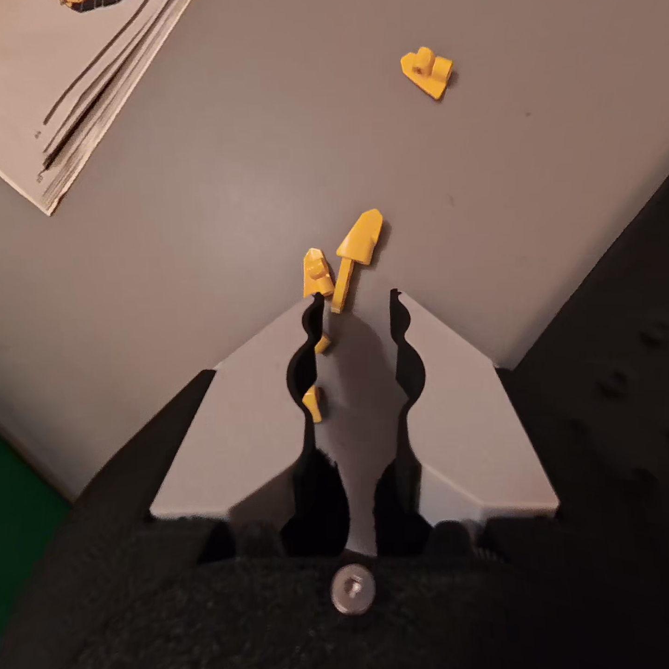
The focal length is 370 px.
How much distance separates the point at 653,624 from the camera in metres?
0.047

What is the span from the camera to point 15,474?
19.0 cm

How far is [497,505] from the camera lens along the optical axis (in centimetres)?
6.2

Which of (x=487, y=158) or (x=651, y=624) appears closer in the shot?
(x=651, y=624)

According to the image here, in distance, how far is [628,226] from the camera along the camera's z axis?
13.5 cm

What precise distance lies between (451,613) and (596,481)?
39 millimetres

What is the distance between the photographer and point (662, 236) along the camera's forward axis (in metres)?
0.121

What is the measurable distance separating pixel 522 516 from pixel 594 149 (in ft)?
0.484

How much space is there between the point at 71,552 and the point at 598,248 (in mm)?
177

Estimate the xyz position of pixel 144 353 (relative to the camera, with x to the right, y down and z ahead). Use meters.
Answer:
(-0.089, 0.009, 0.186)

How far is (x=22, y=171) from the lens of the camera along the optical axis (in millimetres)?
199

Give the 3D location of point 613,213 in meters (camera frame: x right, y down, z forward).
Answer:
(0.110, -0.047, 0.137)

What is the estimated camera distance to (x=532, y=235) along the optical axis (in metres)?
0.144

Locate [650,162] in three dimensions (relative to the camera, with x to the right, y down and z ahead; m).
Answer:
(0.122, -0.066, 0.134)

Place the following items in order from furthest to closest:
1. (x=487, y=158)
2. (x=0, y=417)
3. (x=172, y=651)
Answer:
(x=0, y=417) → (x=487, y=158) → (x=172, y=651)

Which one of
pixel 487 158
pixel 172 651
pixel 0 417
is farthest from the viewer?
pixel 0 417

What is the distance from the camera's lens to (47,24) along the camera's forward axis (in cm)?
19.3

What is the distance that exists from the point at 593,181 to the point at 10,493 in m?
0.281

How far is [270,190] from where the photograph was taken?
0.558 feet

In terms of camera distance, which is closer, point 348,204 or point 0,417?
point 348,204

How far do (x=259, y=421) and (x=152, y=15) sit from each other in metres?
0.206

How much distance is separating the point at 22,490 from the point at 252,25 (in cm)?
23.7
